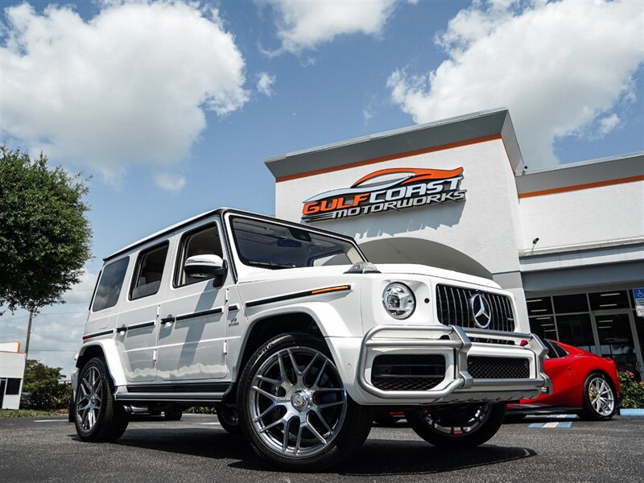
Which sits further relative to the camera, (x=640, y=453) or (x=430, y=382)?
(x=640, y=453)

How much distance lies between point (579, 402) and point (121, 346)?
21.1 feet

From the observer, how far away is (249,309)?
4098mm

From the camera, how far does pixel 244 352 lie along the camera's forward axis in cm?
407

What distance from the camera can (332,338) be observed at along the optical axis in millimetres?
3361

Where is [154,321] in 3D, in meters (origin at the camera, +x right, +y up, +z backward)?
(-1.58, -0.76, -5.17)

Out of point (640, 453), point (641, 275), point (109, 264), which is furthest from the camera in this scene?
point (641, 275)

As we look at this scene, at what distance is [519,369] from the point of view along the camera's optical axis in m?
3.78

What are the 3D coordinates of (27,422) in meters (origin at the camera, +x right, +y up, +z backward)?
(-5.56, -3.41, -10.34)

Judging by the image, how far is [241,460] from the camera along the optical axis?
4.00m

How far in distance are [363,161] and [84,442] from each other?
14.1 m

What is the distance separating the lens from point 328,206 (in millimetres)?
18516

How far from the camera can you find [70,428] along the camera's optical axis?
311 inches

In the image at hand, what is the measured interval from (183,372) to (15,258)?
565 inches

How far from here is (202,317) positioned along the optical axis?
15.0ft

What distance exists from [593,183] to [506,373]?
16080mm

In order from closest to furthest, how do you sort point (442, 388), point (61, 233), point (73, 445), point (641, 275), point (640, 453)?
1. point (442, 388)
2. point (640, 453)
3. point (73, 445)
4. point (641, 275)
5. point (61, 233)

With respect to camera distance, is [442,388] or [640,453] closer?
[442,388]

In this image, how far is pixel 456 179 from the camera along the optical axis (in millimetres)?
16672

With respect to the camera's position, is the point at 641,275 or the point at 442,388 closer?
the point at 442,388

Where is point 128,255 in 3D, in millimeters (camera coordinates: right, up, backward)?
(-2170, -158, -6141)

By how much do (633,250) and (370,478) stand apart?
1416cm

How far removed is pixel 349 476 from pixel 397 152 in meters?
15.4
